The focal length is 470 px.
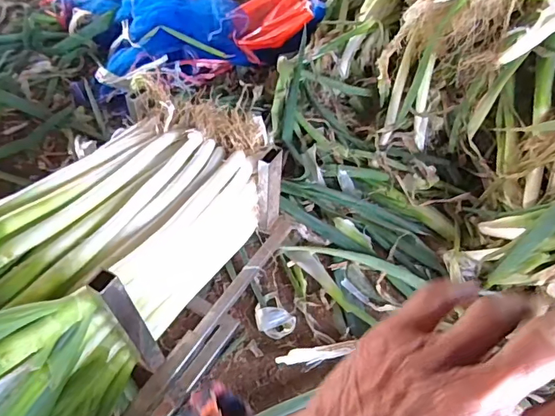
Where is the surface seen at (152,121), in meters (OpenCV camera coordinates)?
(-0.206, -0.143, 0.775)

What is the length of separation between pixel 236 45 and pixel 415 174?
23.00 inches

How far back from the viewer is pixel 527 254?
84.7 cm

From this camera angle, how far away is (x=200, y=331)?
698 millimetres

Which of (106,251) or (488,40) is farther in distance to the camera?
(488,40)

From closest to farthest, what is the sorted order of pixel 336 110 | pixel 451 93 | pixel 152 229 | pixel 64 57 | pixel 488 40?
pixel 152 229, pixel 488 40, pixel 451 93, pixel 336 110, pixel 64 57

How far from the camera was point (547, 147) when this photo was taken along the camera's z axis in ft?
2.737

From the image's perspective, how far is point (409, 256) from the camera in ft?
3.181

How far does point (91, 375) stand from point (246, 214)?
1.082 feet

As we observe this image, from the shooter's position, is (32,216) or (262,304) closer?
(32,216)

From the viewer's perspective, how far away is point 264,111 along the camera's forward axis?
45.31 inches

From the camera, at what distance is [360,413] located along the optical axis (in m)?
0.197

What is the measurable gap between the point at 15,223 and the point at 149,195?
16.8 cm

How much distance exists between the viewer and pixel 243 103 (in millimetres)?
1164

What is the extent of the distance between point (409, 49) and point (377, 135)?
20.4 centimetres

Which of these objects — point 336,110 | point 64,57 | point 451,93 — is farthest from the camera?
point 64,57

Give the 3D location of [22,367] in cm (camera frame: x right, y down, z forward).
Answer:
(-24.4, 15.3, 45.9)

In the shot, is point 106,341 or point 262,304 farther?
point 262,304

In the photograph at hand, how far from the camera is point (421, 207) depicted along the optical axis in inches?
40.48

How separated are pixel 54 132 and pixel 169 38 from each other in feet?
1.231

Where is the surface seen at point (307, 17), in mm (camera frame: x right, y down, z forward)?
(79, -509, 1235)

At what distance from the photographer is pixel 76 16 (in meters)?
1.353

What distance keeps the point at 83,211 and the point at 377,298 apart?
0.566m
